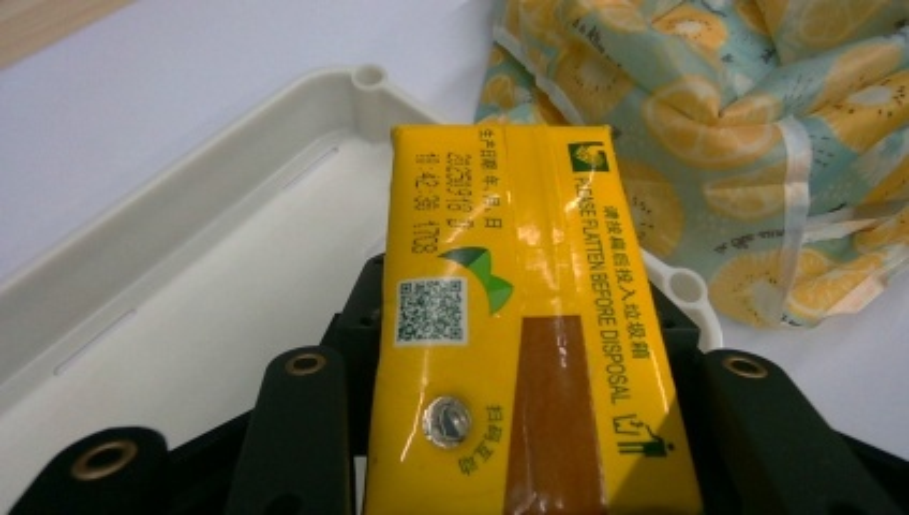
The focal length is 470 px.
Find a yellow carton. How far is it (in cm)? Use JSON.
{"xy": [528, 417], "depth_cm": 6.6}
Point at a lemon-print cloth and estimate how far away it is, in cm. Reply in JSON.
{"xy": [749, 97], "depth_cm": 16.5}
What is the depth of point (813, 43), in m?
0.256
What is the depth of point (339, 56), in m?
0.272
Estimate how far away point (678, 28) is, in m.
0.291
